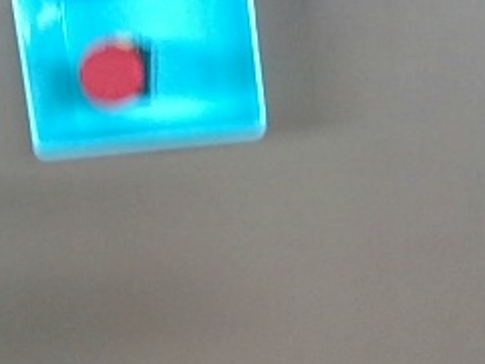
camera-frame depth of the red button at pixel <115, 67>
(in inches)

18.3 in

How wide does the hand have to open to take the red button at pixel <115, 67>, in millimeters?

39 mm

